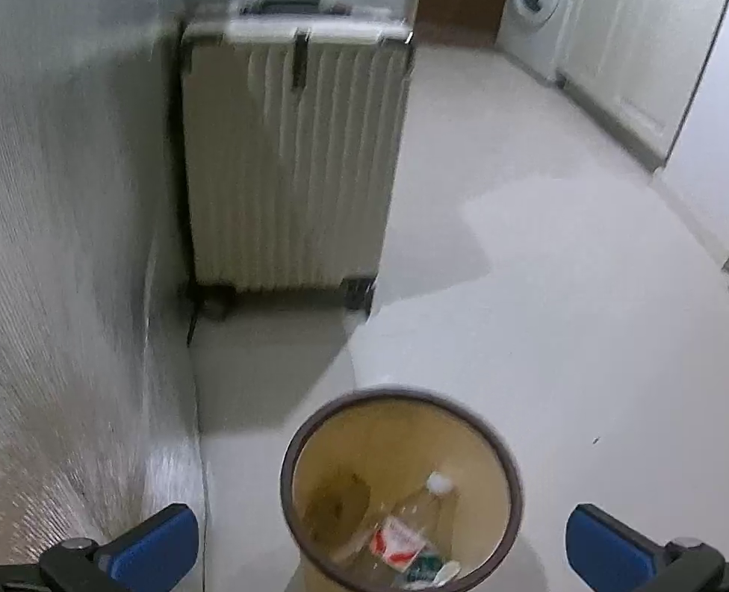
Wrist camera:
What's the z-distance of the bin located at [308, 552] from the camera? Round it. Say it as you would aloud. Eighteen inches.
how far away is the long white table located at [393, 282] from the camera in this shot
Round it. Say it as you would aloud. Long white table not found.
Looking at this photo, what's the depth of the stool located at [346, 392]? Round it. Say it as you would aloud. Not in the image.
